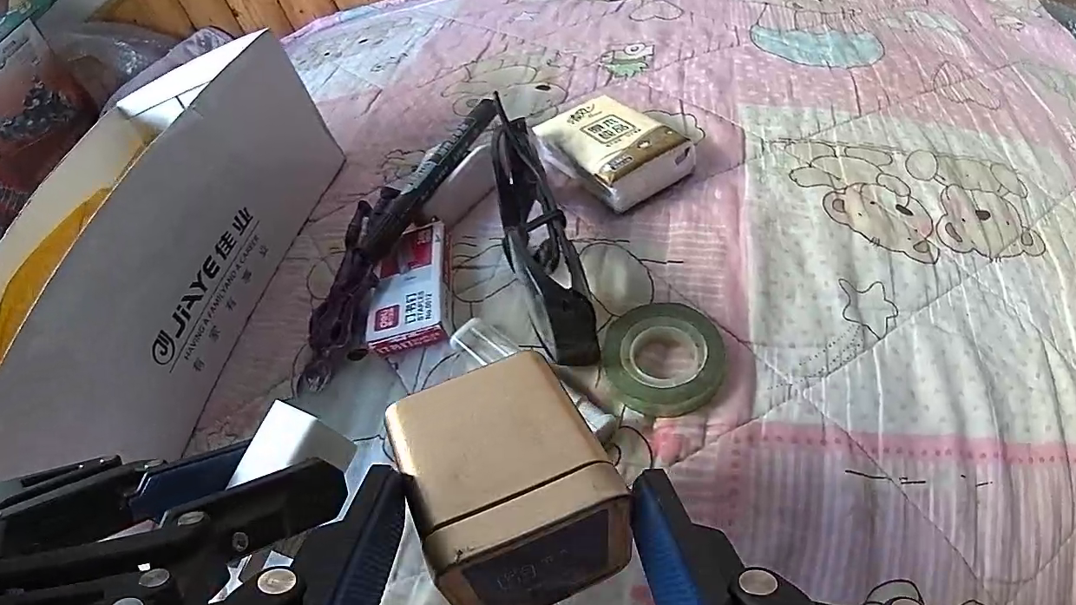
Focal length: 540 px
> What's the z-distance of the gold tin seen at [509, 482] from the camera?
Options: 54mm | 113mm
113mm
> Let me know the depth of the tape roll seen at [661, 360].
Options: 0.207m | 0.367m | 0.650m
0.207m
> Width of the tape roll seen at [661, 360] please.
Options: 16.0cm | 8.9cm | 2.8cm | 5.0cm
5.0cm
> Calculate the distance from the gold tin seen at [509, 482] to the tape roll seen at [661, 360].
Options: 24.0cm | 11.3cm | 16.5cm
11.3cm
